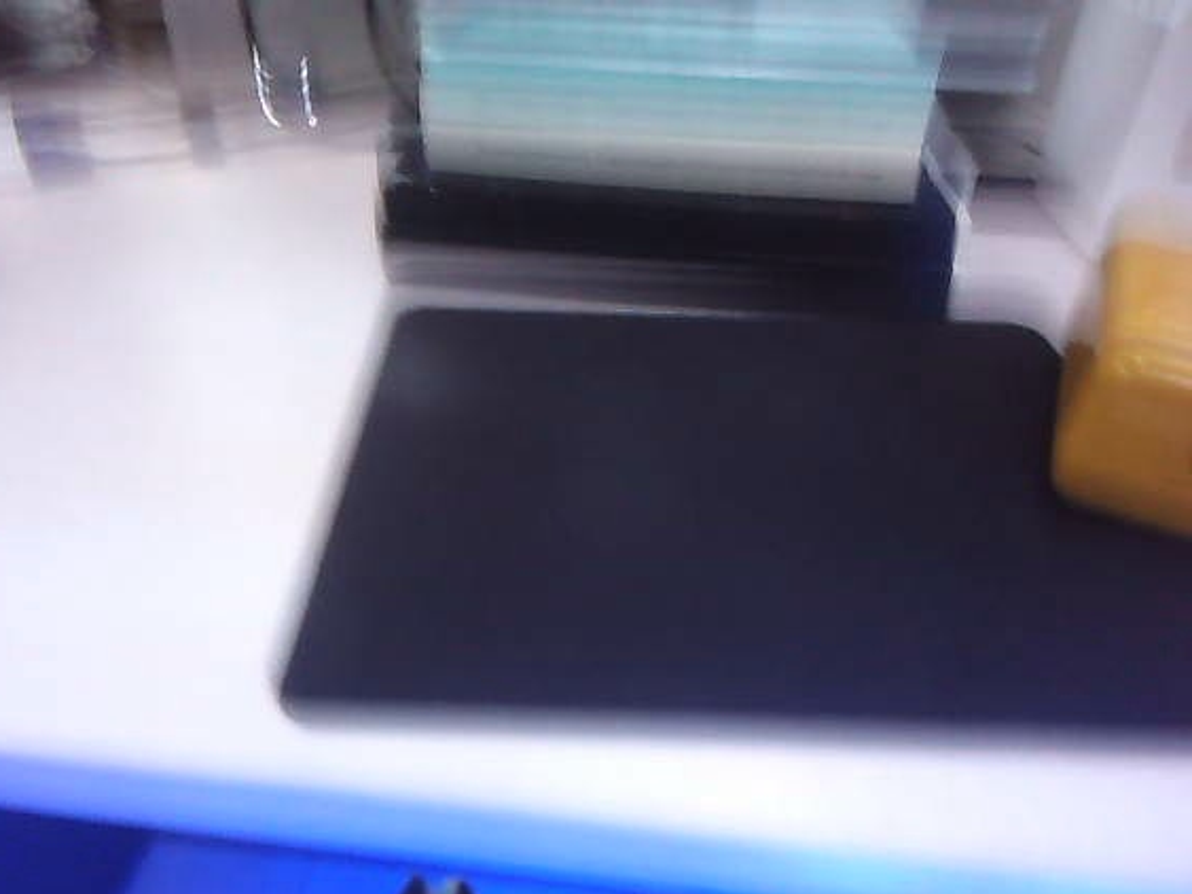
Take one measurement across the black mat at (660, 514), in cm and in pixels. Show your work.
Real size: about 28.7 cm
Opposite edges: (339, 504), (1141, 530)
Size in the image = sqrt((1141 - 339)^2 + (530 - 504)^2) = 802 px
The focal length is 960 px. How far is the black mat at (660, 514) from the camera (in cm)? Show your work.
Depth = focal length * real size / size in the image = 960 * 28.7 / 802 = 34.4 cm
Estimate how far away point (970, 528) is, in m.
0.343
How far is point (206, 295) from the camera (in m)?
0.489
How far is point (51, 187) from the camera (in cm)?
61.3
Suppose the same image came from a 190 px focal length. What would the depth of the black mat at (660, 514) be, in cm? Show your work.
Depth = focal length * real size / size in the image = 190 * 28.7 / 802 = 6.8 cm
